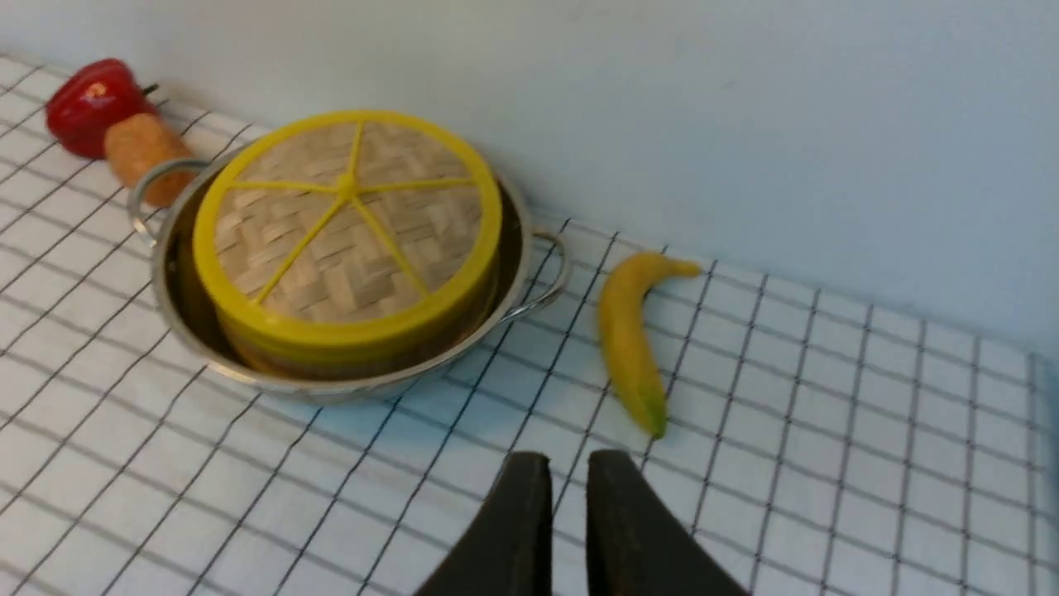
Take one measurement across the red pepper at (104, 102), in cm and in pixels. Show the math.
Physical span ~ 9.0 cm
Opposite edges: (59, 141), (134, 77)
Apparent span = sqrt((134 - 59)**2 + (141 - 77)**2) = 99 px
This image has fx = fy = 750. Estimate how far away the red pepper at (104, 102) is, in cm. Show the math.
Depth = focal length * physical span / apparent span = 750 * 9.0 / 99 = 68.2 cm
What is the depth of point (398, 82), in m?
0.672
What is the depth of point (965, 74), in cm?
50.7
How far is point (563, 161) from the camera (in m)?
0.675
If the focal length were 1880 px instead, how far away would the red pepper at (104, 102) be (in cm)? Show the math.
Depth = focal length * physical span / apparent span = 1880 * 9.0 / 99 = 170.9 cm
